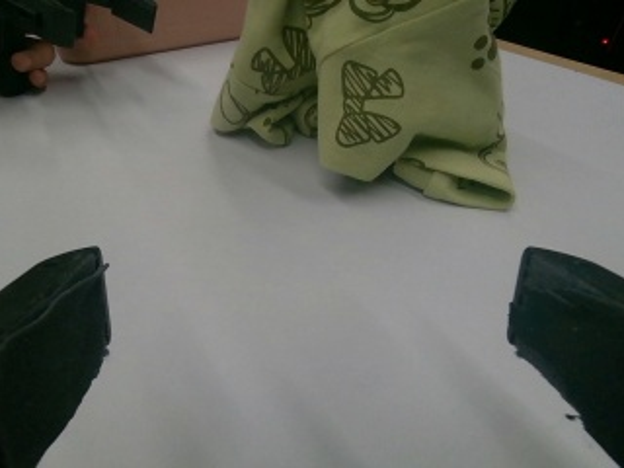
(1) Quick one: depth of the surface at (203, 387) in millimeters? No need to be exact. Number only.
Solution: 147
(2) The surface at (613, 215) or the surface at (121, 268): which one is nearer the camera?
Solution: surface at (121, 268)
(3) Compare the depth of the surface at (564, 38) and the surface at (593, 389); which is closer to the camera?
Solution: surface at (593, 389)
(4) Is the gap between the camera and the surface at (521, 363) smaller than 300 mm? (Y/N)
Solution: Y
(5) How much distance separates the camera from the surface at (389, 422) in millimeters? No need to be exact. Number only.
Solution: 144
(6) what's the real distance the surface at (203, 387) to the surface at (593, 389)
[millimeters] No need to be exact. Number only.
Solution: 114
